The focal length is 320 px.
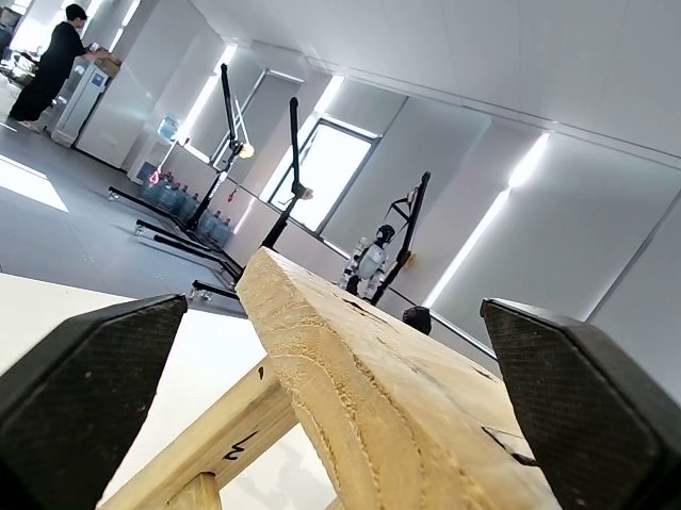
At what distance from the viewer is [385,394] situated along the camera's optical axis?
0.204 ft

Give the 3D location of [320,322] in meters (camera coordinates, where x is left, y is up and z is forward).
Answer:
(0.006, -0.020, 0.095)

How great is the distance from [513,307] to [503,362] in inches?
0.61

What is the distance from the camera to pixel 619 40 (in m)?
1.780

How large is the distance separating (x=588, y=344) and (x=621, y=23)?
2464 mm

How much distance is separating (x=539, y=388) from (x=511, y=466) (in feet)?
0.059

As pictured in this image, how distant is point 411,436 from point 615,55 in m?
2.614

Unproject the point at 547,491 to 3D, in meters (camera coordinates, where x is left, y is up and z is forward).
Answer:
(-0.040, -0.046, 0.059)

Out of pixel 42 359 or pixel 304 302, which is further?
pixel 304 302

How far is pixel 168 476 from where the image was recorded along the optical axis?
13.1 centimetres

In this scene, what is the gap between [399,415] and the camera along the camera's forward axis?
2.28 inches

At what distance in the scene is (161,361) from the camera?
0.285ft

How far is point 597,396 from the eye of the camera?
0.054 m

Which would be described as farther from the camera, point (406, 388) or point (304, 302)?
point (304, 302)

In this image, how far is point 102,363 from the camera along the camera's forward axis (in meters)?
0.064

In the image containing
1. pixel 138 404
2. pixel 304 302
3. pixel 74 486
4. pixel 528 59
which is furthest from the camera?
pixel 528 59

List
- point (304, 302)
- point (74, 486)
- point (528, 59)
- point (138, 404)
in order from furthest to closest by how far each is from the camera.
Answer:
point (528, 59) > point (304, 302) > point (138, 404) > point (74, 486)

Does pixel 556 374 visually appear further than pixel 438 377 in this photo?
No

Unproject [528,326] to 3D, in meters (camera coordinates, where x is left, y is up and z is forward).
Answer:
(-0.044, -0.017, 0.074)

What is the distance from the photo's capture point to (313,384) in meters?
0.080

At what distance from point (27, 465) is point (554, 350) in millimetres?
92

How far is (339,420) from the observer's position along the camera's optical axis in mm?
67

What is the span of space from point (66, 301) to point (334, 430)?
1.473 ft
